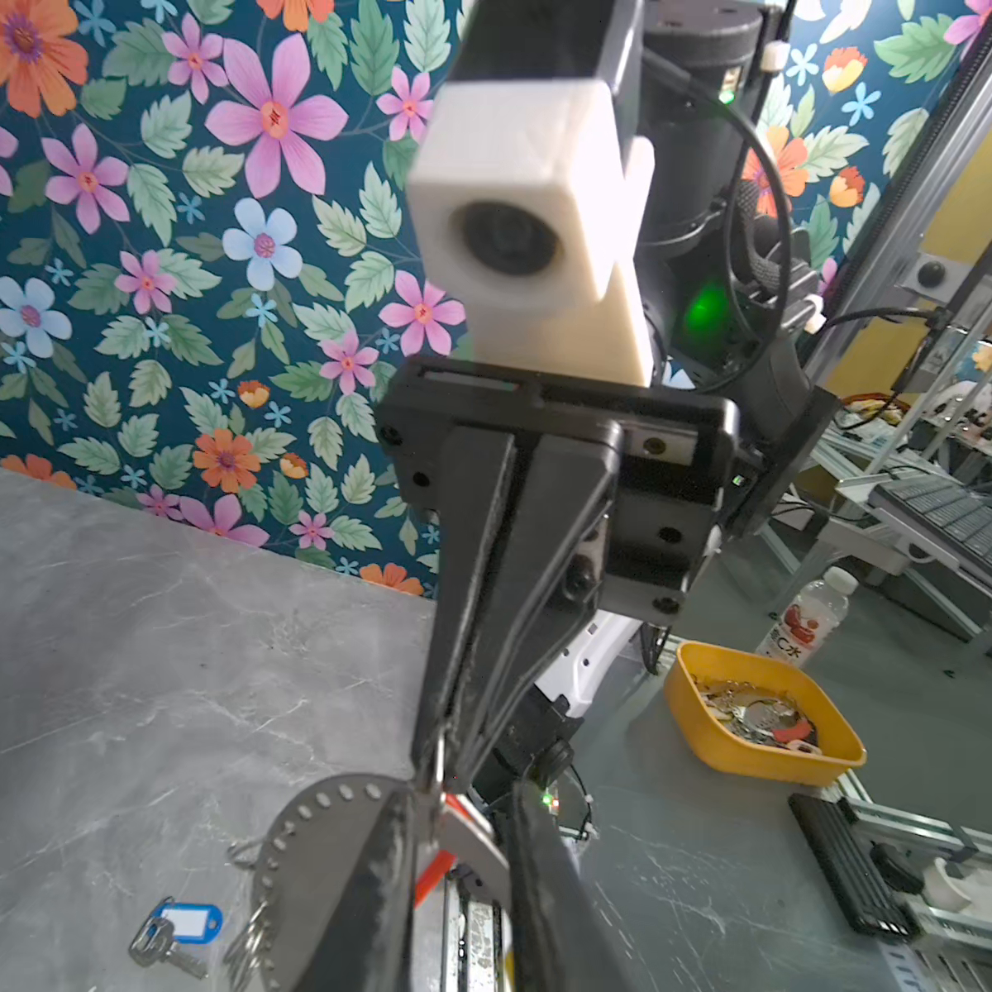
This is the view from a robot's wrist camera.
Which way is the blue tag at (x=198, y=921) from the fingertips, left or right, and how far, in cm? Left by 19 centimetres.
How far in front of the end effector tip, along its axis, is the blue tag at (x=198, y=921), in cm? About 17 centimetres.
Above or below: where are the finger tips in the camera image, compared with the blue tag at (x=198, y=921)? Above.
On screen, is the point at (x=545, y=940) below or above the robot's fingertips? Below.
